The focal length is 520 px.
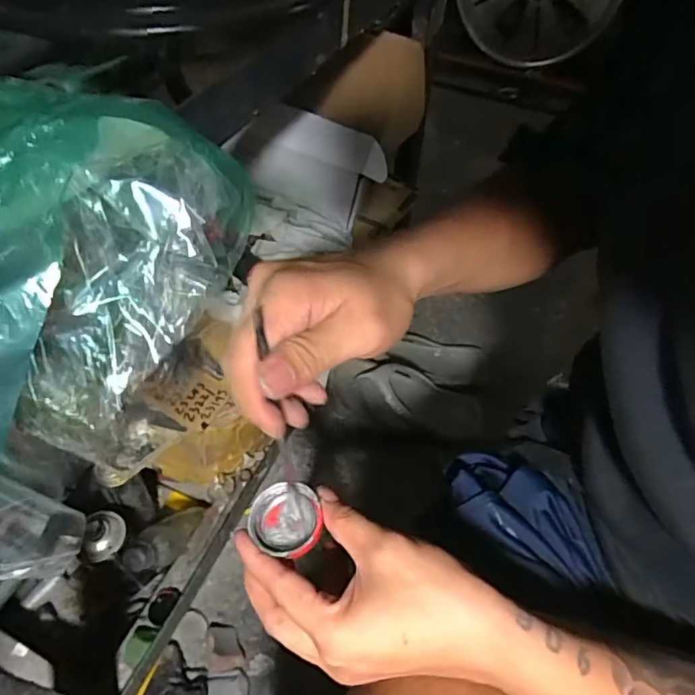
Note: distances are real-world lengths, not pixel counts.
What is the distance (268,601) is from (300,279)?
191 millimetres

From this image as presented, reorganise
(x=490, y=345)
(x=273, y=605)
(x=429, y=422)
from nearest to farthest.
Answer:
1. (x=273, y=605)
2. (x=429, y=422)
3. (x=490, y=345)

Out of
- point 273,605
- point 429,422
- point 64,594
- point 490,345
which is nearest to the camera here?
point 273,605

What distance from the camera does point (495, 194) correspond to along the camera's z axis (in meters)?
1.654

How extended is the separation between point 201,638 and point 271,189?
622 mm

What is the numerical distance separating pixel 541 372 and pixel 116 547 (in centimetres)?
82.2

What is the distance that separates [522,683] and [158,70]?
53.0 cm

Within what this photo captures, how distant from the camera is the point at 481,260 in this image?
1.197 feet

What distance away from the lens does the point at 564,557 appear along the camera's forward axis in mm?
384

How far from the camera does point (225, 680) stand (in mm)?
685

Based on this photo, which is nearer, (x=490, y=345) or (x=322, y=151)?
(x=322, y=151)

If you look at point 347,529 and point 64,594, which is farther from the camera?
point 64,594

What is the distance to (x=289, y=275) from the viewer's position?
0.259 m

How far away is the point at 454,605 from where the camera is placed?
0.271m

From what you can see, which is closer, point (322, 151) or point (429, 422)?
point (322, 151)

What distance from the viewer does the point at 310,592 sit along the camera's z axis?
0.283 meters

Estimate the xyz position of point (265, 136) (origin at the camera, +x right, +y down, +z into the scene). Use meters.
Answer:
(-0.106, -0.272, 0.669)

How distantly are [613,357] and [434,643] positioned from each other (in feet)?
0.609

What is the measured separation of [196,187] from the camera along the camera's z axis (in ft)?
0.823

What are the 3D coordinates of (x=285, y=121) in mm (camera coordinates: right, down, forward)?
(-78, -286, 659)

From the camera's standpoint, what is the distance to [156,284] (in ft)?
0.916

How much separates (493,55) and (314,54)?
5.409 feet

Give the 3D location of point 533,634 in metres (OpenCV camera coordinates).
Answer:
(0.096, 0.147, 0.267)
